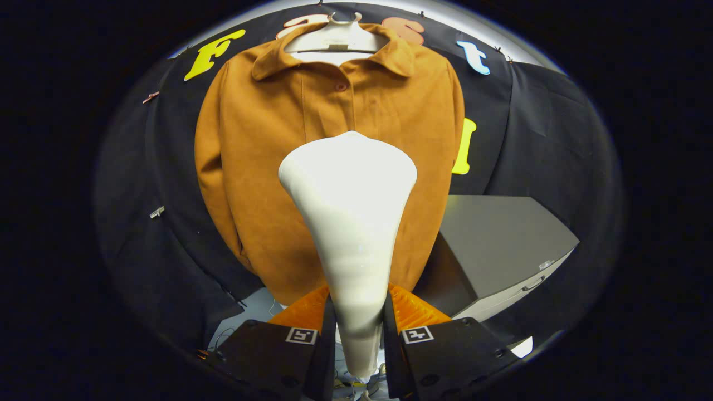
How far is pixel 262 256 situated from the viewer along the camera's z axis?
0.27 m

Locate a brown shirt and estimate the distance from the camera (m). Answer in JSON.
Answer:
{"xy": [262, 167], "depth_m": 0.206}

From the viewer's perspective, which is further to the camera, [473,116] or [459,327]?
[473,116]

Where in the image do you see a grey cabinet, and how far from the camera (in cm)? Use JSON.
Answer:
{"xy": [501, 245], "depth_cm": 26.6}

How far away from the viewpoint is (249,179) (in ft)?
0.68

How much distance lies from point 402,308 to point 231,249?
0.33 m

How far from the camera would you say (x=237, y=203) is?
0.718ft

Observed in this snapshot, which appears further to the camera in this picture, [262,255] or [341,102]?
[262,255]

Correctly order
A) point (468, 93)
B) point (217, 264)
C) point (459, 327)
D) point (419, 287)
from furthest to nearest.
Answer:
point (217, 264), point (468, 93), point (419, 287), point (459, 327)

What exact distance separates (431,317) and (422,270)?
0.28 meters

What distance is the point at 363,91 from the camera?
0.610 ft

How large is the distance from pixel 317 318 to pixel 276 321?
2.5cm

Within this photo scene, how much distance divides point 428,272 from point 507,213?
10.70 inches

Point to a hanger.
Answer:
(337, 39)

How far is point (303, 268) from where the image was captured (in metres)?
0.29

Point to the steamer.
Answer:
(350,223)

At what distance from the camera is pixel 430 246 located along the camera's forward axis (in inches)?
11.91

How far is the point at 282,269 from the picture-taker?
0.29 m

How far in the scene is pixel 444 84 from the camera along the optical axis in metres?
0.19

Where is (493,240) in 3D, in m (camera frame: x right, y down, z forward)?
(0.258, 0.072, 0.279)

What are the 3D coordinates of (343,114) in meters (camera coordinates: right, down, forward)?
(-0.020, -0.132, 0.196)
